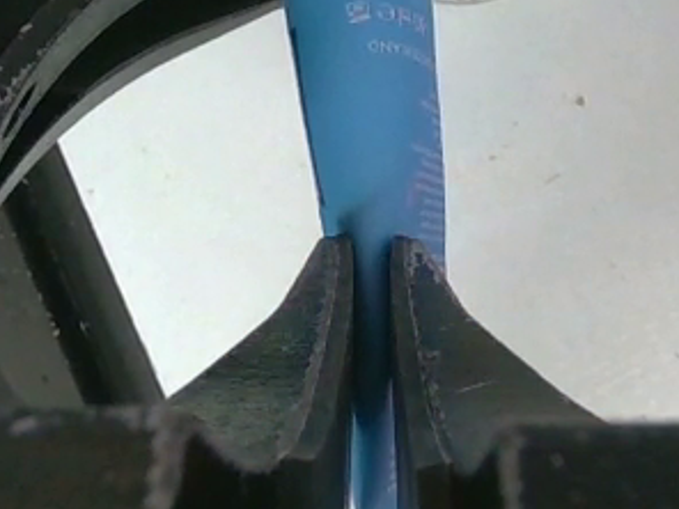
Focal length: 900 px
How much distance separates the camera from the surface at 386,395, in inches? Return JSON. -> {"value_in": 4.8}
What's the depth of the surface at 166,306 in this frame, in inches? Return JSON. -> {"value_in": 18.3}
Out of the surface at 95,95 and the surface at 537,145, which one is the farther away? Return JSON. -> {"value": "surface at 537,145"}
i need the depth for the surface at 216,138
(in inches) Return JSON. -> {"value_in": 17.6}
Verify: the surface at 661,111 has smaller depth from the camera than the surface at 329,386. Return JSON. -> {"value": false}
